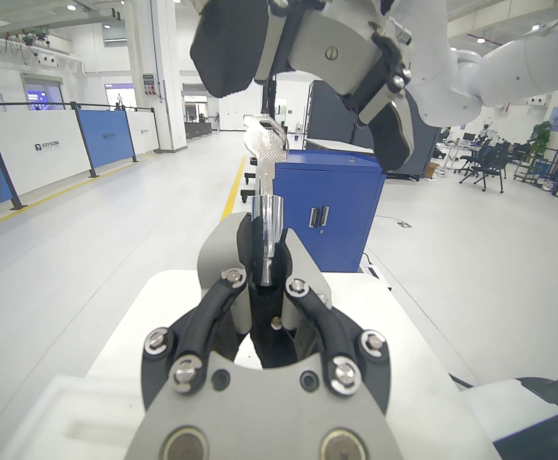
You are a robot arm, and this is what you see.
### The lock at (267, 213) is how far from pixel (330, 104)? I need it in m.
Somewhere around 4.19m.

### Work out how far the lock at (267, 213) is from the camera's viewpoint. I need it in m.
The camera is 0.12m from the lock at (267, 213).

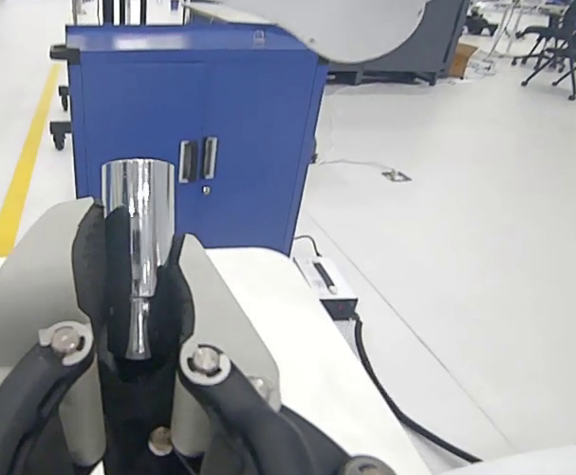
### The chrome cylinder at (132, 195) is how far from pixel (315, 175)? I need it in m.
Somewhere around 2.60m.

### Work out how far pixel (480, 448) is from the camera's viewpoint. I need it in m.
The camera is 1.26m from pixel (480, 448).

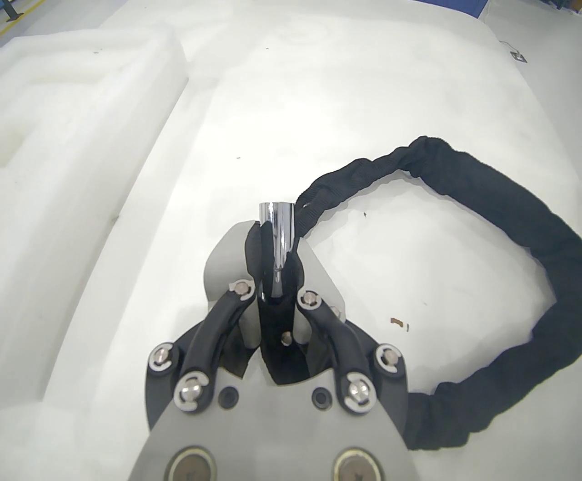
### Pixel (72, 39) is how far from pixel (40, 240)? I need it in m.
Somewhere around 0.23m.

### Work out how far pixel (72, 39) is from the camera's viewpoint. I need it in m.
The camera is 0.19m from pixel (72, 39).

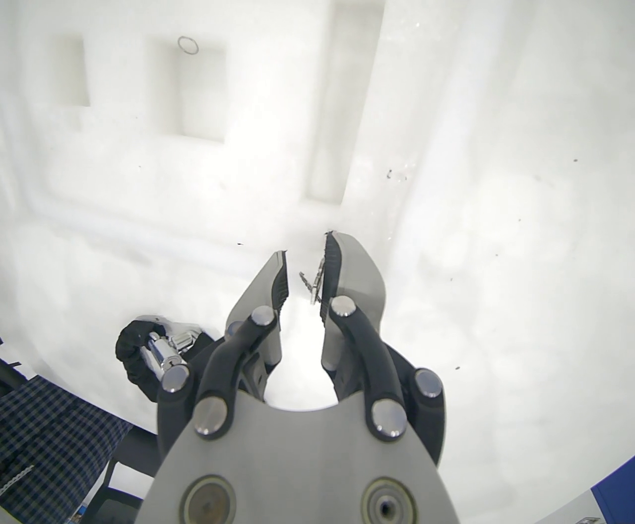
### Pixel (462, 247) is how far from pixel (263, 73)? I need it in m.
Somewhere around 0.16m.

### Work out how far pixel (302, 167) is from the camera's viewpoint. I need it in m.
The camera is 0.13m from pixel (302, 167).

